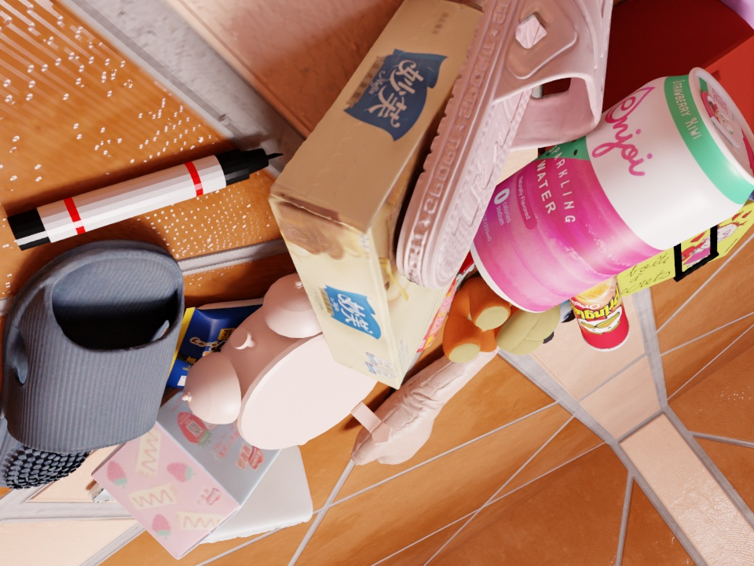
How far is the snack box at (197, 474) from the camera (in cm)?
56.7
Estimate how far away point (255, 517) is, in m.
0.652
